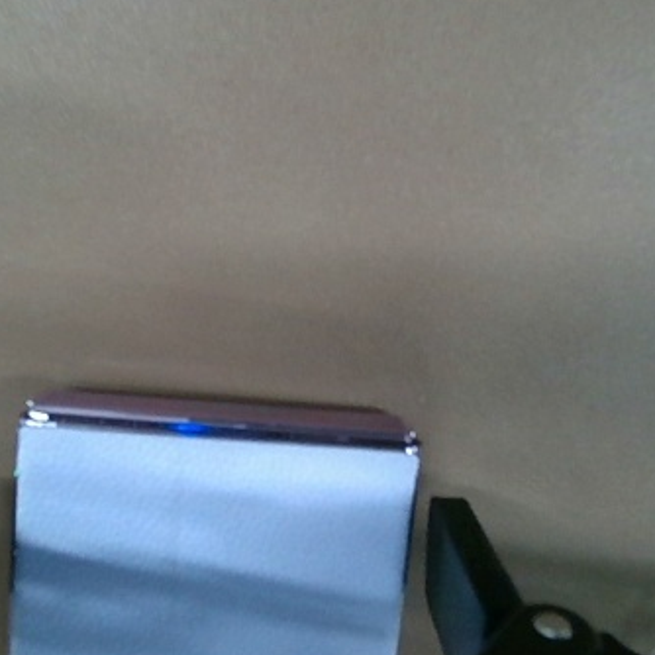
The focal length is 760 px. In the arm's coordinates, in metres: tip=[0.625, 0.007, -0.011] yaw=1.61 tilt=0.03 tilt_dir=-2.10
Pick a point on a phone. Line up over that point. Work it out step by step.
Phone: pixel (208, 552)
Where the gripper would land: (213, 516)
Error right in the picture ≈ 0.001 m
Error up in the picture ≈ 0.004 m
Picture right, in the arm's axes = (cos(yaw), sin(yaw)) = (cos(1.61), sin(1.61)) = (-0.039, 0.999)
Picture up, in the arm's axes = (-sin(yaw), cos(yaw)) = (-0.999, -0.039)
Move = error right × picture right + error up × picture up = 0.001 × (-0.039, 0.999) + 0.004 × (-0.999, -0.039) = (-0.004, 0.001) m
New position = tip + move = (0.625, 0.007) + (-0.004, 0.001) = (0.621, 0.008) m
Distance to move = √((-0.004)² + 0.001²) = 0.004 m
Lined up already (within 0.02 m)? 0.004 < 0.02, so yes
